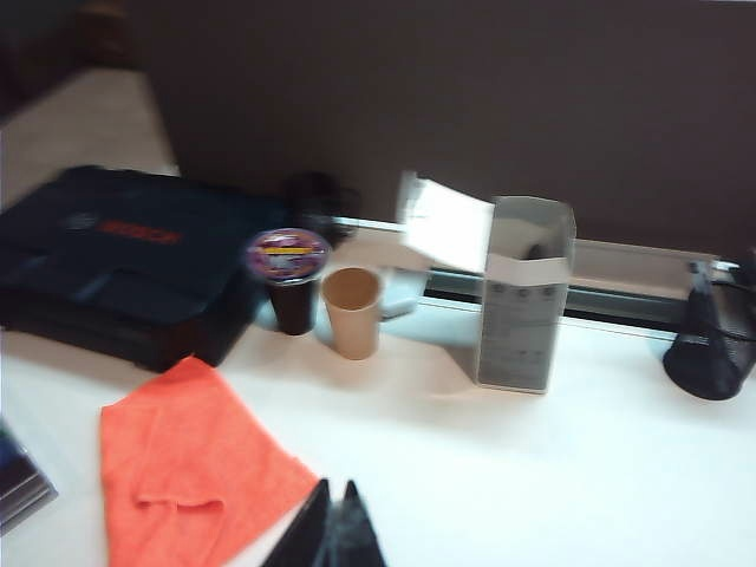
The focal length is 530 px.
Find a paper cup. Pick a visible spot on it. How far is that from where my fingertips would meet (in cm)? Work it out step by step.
Where the fingertips would meet: pixel (335, 499), depth ~ 9.5 cm
Paper cup: pixel (350, 288), depth ~ 63.6 cm
Forward = object depth - fingertip depth = 63.6 - 9.5 = 54.1 cm
Right of the fingertips ~ -3.6 cm
Down from the fingertips ~ -3.3 cm
Distance = sqrt(forward**2 + right**2 + down**2) = sqrt(54.1**2 + (-3.6)**2 + (-3.3)**2) = 54.3 cm
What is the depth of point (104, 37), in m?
2.73
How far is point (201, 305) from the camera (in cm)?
59.8
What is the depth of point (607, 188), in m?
0.69
